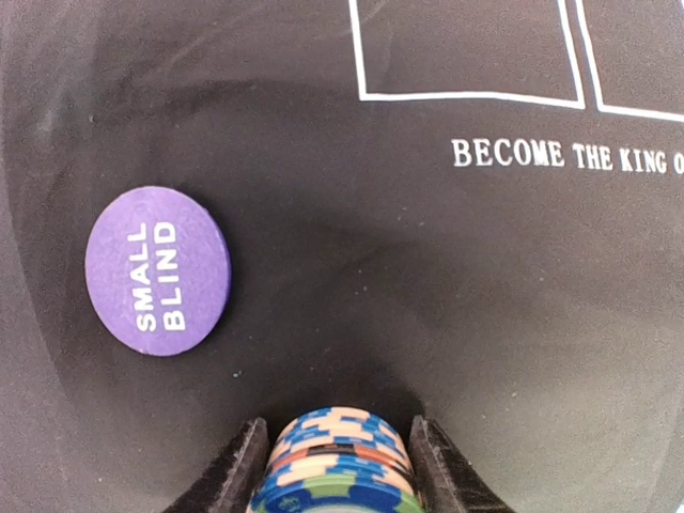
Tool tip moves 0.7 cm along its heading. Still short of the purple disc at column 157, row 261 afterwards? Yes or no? Yes
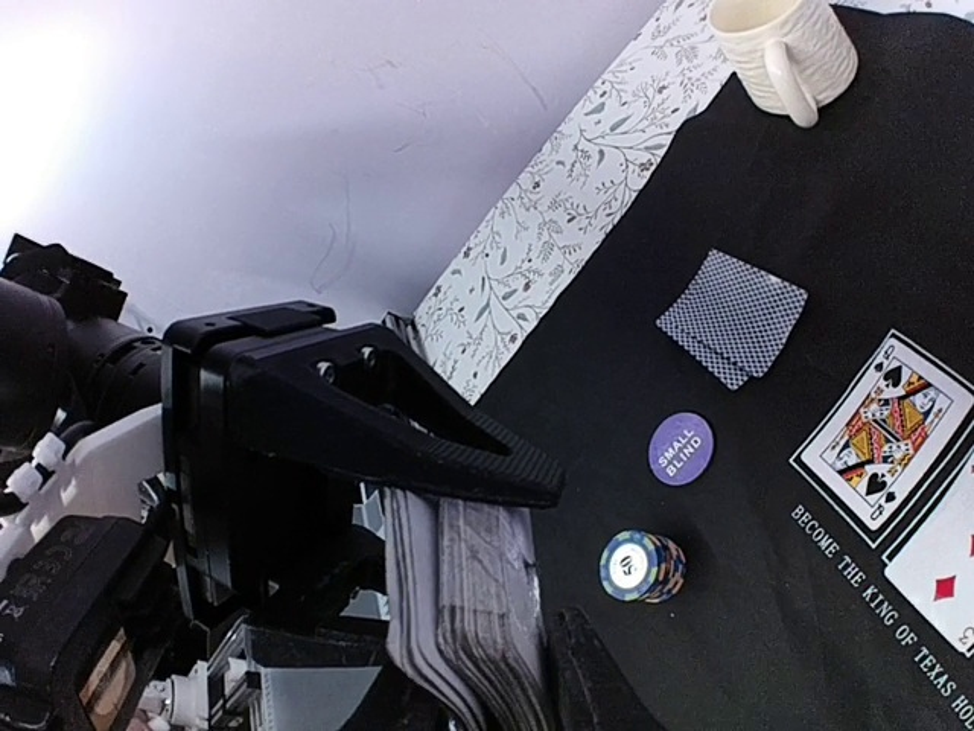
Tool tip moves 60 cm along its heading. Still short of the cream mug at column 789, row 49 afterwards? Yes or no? No
